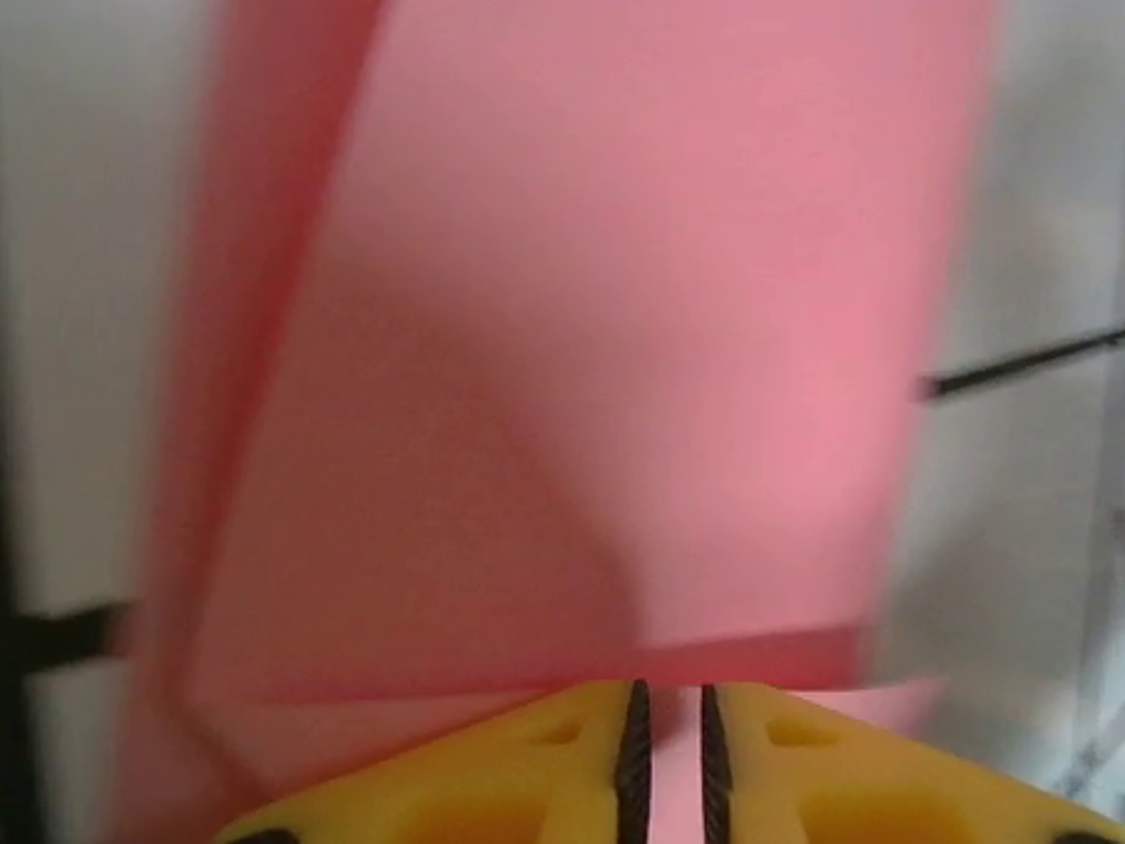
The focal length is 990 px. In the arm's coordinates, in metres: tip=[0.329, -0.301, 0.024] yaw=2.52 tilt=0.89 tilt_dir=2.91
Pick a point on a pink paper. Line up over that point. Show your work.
Pink paper: at (598, 100)
Where the gripper would land: (619, 699)
Gap right in the image ≈ -0.001 m
Gap up in the image ≈ 0.058 m
Image right, in the arm's axes = (cos(yaw), sin(yaw)) = (cos(2.52), sin(2.52)) = (-0.813, 0.582)
Image up, in the arm's axes = (-sin(yaw), cos(yaw)) = (-0.582, -0.813)
Move = gap right · image right + gap up · image up = -0.001 · (-0.813, 0.582) + 0.058 · (-0.582, -0.813) = (-0.033, -0.048) m
Goal = tip + move = (0.329, -0.301) + (-0.033, -0.048) = (0.296, -0.349) m
Distance to move = √((-0.033)² + (-0.048)²) = 0.058 m
Lined up before moving (within 0.02 m)? 0.058 ≥ 0.02, so no
